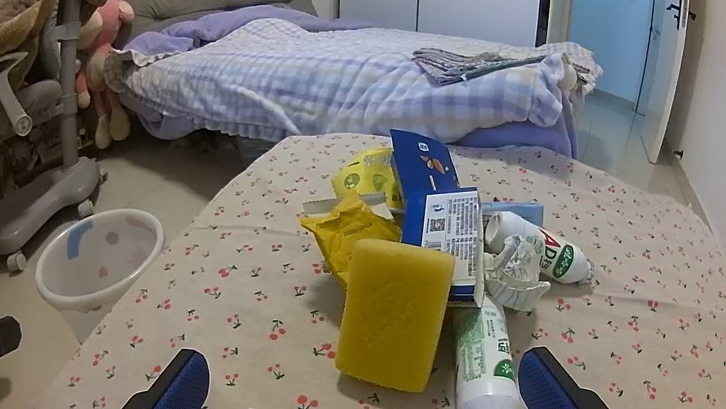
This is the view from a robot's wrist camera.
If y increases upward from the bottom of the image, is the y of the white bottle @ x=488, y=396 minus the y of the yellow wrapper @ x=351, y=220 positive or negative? negative
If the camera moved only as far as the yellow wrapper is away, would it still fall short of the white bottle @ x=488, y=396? no
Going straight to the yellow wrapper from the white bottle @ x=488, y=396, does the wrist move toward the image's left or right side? left
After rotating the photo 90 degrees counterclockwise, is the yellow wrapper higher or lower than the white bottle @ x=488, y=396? lower
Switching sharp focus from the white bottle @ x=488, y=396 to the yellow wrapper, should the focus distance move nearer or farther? farther
